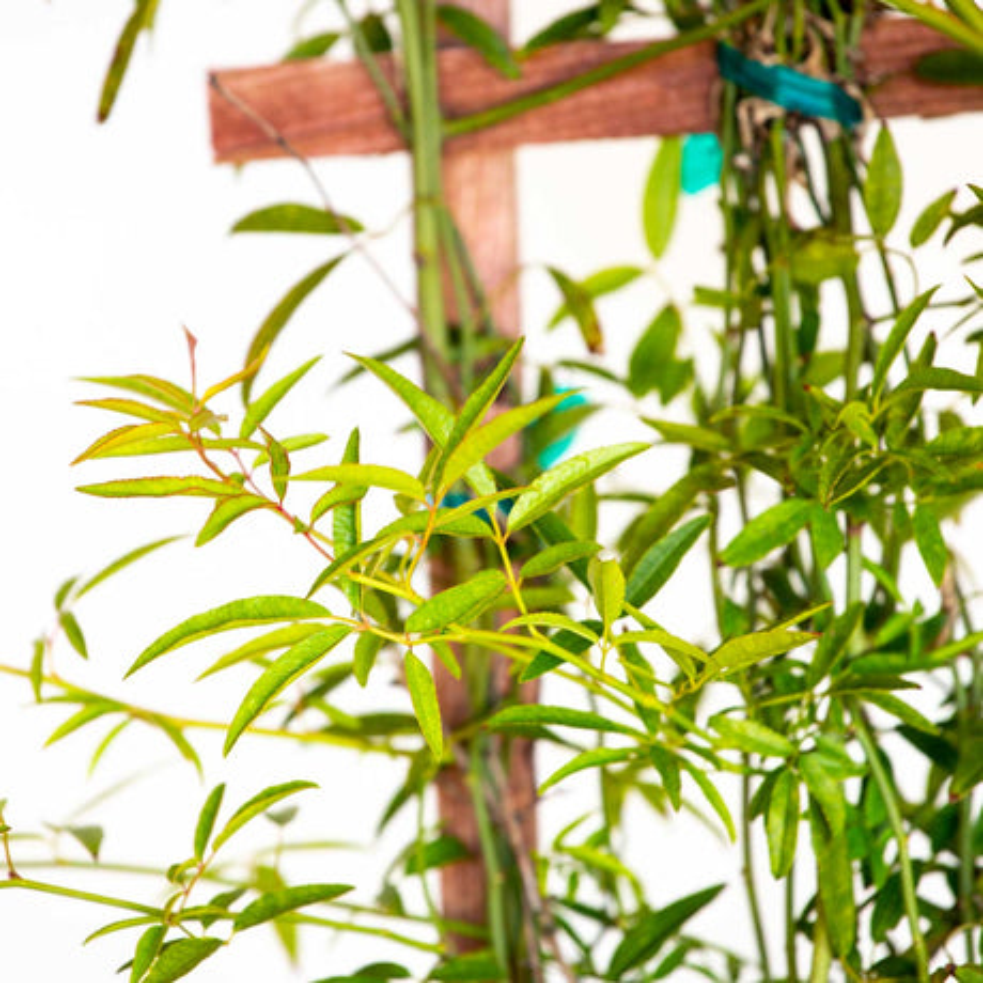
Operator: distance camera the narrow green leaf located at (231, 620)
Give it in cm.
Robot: Approx. 40.9 centimeters
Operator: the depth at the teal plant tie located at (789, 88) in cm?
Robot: Approx. 60.2 centimeters
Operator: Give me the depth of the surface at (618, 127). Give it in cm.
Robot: Approx. 67.1 centimeters
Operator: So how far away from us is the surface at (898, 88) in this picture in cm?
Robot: Approx. 65.1 centimeters
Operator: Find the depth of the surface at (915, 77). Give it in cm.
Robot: Approx. 64.9 centimeters
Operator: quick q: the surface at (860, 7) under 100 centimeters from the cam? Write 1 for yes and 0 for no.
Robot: 1
